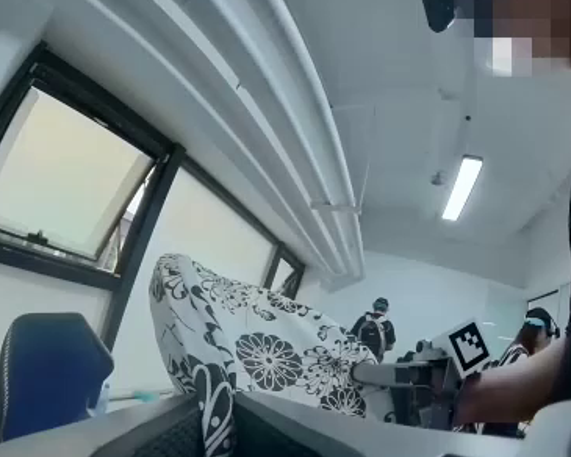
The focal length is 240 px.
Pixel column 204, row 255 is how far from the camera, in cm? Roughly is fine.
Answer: 145
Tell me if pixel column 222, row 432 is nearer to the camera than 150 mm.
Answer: yes
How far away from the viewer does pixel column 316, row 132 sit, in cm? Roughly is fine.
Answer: 131
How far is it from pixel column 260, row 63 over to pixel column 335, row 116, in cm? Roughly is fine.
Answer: 73
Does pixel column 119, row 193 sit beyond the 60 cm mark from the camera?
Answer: yes
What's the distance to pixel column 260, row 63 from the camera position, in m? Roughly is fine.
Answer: 0.77
